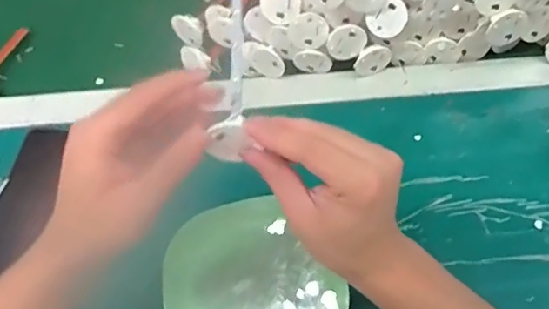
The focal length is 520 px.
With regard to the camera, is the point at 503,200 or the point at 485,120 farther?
the point at 485,120

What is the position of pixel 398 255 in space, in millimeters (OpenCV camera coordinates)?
(83, 68, 339)

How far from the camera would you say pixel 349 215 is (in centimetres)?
30.9

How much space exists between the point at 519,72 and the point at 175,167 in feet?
1.231

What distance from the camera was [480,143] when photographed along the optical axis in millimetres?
479

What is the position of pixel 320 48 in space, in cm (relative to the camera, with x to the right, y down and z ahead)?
(4.9, -10.5, 52.9)

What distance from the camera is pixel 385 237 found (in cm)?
33.9

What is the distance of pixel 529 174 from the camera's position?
454 millimetres

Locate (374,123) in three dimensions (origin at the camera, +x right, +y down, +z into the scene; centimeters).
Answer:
(10.0, -3.1, 51.0)

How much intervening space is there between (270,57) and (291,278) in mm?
227

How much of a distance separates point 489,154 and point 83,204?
13.62 inches

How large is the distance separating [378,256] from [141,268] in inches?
7.95

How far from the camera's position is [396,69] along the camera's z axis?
1.774ft

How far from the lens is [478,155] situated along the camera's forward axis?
1.549 feet

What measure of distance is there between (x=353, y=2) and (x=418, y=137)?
13.8 centimetres

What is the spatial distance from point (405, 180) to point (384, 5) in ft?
0.538

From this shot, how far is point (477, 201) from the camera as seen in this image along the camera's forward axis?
0.449m

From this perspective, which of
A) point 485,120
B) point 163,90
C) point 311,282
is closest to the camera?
point 163,90

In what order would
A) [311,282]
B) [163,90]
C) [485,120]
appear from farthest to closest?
[485,120] → [311,282] → [163,90]

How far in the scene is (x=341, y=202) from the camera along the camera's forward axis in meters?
0.309

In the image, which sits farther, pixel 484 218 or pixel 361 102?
pixel 361 102

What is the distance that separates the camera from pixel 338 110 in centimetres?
52.6
